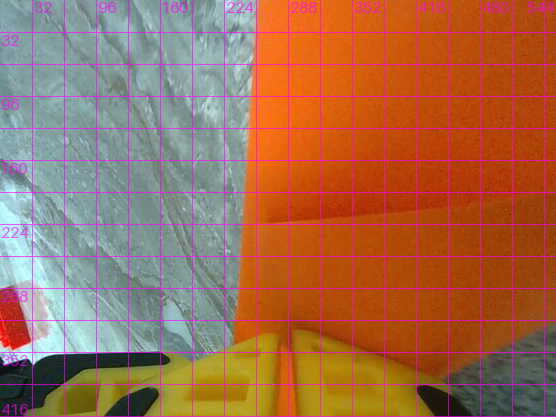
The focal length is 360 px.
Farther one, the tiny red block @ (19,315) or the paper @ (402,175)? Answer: The tiny red block.
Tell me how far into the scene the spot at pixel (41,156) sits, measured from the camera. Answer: 20.9 cm.
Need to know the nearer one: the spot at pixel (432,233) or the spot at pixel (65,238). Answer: The spot at pixel (432,233).
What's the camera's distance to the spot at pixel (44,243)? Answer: 25.6 cm.
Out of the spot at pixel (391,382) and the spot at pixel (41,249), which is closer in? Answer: The spot at pixel (391,382).
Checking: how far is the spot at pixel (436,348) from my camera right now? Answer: 6.8 cm.
